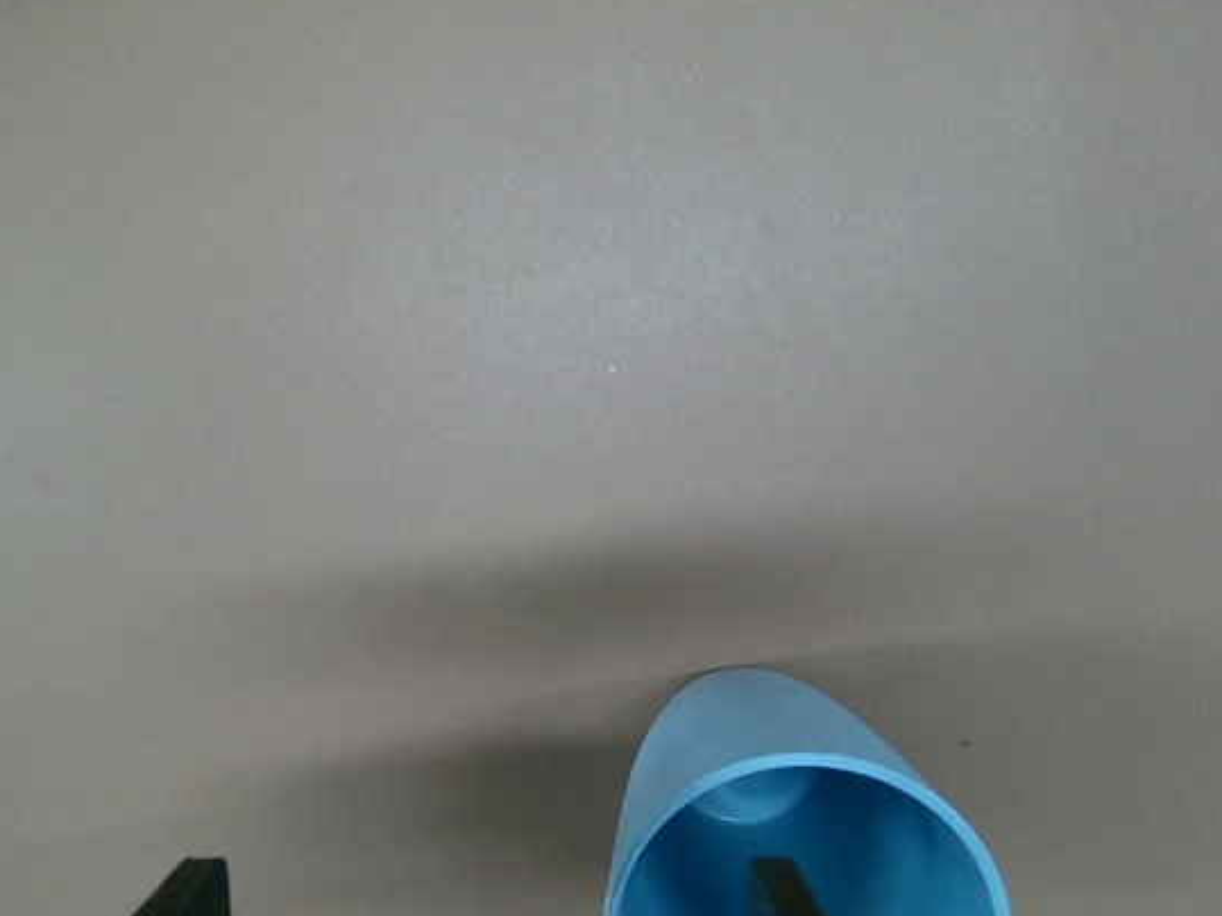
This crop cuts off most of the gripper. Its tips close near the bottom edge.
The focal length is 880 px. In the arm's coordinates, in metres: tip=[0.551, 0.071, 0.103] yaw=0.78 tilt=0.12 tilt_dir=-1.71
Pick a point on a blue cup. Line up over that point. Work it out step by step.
Blue cup: at (753, 767)
Spot straight below the gripper: (547, 689)
Offset right in the image ≈ 0.051 m
Offset up in the image ≈ 0.013 m (measured parallel to the ground, though from here the point appears below the landing spot)
Image right, in the arm's axes = (cos(yaw), sin(yaw)) = (cos(0.78), sin(0.78)) = (0.711, 0.703)
Image up, in the arm's axes = (-sin(yaw), cos(yaw)) = (-0.703, 0.711)
Move = offset right × image right + offset up × image up = 0.051 × (0.711, 0.703) + 0.013 × (-0.703, 0.711) = (0.027, 0.045) m
Target = tip + move = (0.551, 0.071) + (0.027, 0.045) = (0.578, 0.116) m
Distance to move = √(0.027² + 0.045²) = 0.052 m
Already lined up (within 0.02 m)? 0.052 ≥ 0.02, so no
